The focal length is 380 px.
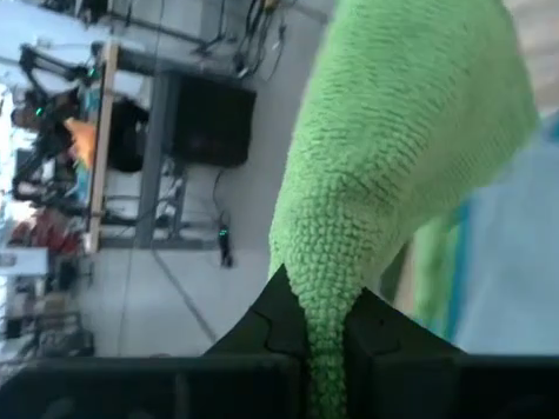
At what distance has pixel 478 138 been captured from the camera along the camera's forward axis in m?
0.116

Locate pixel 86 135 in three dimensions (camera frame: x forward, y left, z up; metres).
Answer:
(2.332, 1.195, 0.454)

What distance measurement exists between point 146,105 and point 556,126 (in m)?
2.564

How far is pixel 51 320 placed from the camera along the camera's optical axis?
15.216 ft

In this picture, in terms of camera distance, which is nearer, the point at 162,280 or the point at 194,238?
the point at 194,238

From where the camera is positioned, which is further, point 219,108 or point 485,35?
point 219,108

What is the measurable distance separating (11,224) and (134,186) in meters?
2.652

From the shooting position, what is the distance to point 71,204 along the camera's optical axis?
96.44 inches

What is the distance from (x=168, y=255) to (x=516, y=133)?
350.2cm

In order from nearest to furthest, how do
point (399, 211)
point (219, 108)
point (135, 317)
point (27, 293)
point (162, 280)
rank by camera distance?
point (399, 211) → point (219, 108) → point (162, 280) → point (135, 317) → point (27, 293)

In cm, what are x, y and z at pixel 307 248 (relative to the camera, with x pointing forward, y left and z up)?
(8.4, -0.6, -0.9)

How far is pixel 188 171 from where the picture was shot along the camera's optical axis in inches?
110.34

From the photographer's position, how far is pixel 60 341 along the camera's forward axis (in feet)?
15.334

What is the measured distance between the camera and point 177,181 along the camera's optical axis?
2756mm

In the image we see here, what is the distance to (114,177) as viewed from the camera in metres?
2.793

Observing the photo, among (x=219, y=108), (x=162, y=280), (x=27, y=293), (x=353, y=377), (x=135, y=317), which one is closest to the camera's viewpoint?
(x=353, y=377)

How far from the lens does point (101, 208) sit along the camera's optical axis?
2.186 metres

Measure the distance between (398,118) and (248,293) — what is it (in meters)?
2.234

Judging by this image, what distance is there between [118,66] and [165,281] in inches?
75.69

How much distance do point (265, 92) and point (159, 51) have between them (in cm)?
117.0

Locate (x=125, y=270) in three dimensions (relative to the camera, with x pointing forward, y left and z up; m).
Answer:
(4.541, 1.860, -0.731)

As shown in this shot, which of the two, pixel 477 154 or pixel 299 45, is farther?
pixel 299 45

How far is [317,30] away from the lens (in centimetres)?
188.5
